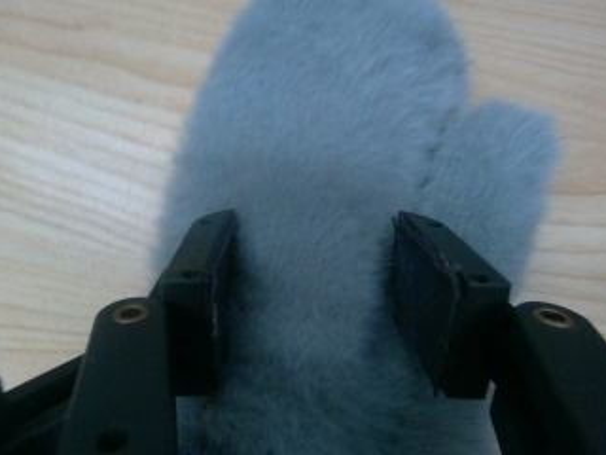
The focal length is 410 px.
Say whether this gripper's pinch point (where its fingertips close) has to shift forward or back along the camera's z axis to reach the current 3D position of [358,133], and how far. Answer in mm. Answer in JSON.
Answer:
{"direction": "forward", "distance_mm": 21}

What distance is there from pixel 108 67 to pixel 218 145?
0.211 feet

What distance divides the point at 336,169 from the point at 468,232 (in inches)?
1.61

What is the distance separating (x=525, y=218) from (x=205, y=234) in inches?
3.66

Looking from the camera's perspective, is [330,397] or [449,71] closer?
[330,397]

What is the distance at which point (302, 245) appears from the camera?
107 millimetres

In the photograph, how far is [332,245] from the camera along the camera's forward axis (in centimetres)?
10.8

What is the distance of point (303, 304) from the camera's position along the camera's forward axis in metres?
0.099

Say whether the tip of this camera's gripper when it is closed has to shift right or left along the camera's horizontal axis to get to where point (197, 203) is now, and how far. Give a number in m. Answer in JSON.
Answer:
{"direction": "left", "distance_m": 0.031}

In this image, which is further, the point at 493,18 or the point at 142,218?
the point at 493,18

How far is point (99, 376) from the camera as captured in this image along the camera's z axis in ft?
0.174

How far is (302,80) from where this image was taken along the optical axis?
14.8 centimetres

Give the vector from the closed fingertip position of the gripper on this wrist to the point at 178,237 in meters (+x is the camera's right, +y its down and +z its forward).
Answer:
(-0.039, -0.005, 0.010)

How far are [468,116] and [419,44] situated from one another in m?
0.041

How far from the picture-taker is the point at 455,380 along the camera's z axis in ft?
0.257

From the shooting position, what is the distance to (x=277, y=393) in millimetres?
89

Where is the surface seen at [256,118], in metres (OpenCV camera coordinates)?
(-0.016, -0.036, 0.137)

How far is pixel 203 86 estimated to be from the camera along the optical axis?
0.153m

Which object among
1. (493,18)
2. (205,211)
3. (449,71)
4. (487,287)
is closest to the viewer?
(487,287)

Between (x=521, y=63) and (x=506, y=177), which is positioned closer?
(x=506, y=177)

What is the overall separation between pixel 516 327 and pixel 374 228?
5.0 cm

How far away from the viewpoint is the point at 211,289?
2.91 inches

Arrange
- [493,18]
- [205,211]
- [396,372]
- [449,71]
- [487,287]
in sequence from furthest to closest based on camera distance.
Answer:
[493,18] → [449,71] → [205,211] → [396,372] → [487,287]

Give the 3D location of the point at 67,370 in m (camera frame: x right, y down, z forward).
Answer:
(-0.038, 0.023, 0.064)

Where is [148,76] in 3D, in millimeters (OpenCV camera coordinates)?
(-59, -58, 153)

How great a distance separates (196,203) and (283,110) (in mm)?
45

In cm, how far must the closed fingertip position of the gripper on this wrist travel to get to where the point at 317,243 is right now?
0.7
